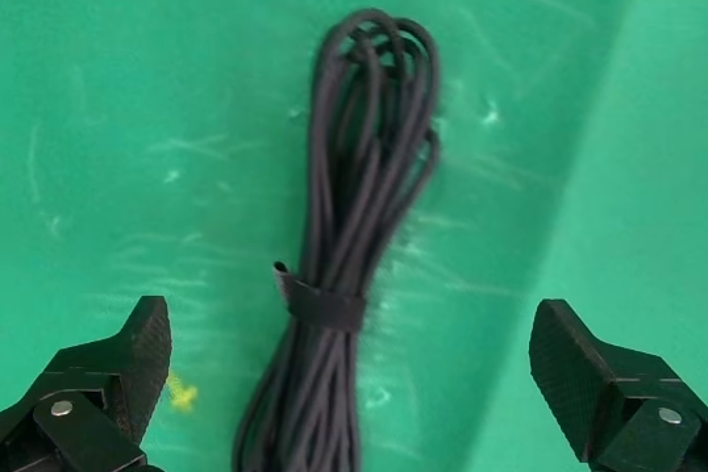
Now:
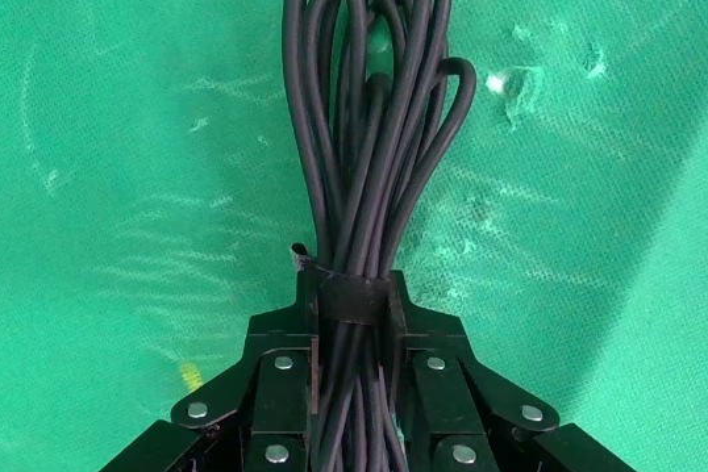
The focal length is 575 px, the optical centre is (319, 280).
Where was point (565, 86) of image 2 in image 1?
[465, 131]
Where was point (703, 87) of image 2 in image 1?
[576, 129]
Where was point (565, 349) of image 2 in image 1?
[483, 347]
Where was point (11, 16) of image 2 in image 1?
[18, 96]
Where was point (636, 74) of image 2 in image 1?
[520, 120]
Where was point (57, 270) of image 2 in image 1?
[61, 298]
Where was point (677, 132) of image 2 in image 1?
[558, 165]
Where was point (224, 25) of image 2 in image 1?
[187, 97]
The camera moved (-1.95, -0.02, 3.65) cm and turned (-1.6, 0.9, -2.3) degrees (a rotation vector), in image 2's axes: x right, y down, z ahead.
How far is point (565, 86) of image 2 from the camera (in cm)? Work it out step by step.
Same point in image 1: (465, 131)
Lens distortion: small
Corrected for the turn = (465, 131) rotated by (1.6, -0.9, 2.3) degrees = (463, 120)
Disparity in x = 463 - 565 = -102 px
Pixels from centre = 463 - 319 = 144 px
Depth = (focal length × move right - pixels from centre × move ahead) / disparity = (575 × (-1.95) - 144 × 3.65) / (-102) = (-1121.25 - 525.6) / (-102) = -1646.85 / (-102) = 16.1 cm
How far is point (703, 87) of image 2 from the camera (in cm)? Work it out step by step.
Same point in image 1: (576, 129)
Lens distortion: small
Corrected for the turn = (576, 129) rotated by (1.6, -0.9, 2.3) degrees = (573, 123)
Disparity in x = 573 - 703 = -130 px
Pixels from centre = 573 - 319 = 254 px
Depth = (focal length × move right - pixels from centre × move ahead) / disparity = (575 × (-1.95) - 254 × 3.65) / (-130) = (-1121.25 - 927.1) / (-130) = -2048.35 / (-130) = 15.8 cm
